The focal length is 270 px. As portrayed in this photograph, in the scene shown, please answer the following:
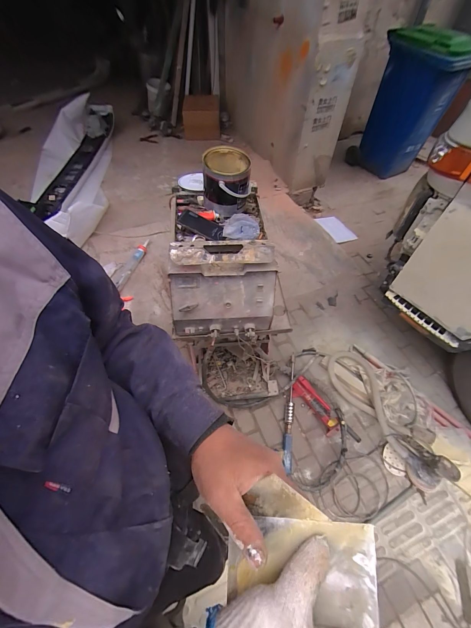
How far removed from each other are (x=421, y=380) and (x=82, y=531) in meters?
1.778

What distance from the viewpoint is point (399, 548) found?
112.4cm

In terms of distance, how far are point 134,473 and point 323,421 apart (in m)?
1.263

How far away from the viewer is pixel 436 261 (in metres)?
1.063

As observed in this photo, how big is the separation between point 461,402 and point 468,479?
1.200ft

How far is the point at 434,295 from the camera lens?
1135mm

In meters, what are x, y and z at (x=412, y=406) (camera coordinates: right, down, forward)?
(0.892, 0.464, 1.364)

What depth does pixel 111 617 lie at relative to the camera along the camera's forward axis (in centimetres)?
19.8

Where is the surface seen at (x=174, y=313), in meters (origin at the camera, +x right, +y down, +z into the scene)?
(-0.199, -0.001, 0.890)

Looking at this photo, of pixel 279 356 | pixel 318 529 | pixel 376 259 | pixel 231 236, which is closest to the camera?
pixel 318 529

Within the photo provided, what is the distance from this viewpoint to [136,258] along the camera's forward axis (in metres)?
1.882

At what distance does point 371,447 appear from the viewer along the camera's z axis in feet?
4.391

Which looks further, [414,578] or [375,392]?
[375,392]

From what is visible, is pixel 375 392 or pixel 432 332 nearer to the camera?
pixel 432 332

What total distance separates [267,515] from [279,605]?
0.231 ft

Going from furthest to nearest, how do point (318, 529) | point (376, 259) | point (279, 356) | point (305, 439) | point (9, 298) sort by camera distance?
point (376, 259) > point (279, 356) > point (305, 439) > point (318, 529) > point (9, 298)

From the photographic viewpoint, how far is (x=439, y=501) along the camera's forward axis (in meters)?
1.213

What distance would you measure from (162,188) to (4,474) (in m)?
2.550

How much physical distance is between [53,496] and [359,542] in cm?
26.1

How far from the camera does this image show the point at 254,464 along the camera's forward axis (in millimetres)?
282

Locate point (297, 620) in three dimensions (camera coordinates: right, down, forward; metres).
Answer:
(0.048, 0.235, 0.208)

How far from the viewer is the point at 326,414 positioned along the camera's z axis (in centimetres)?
134.1
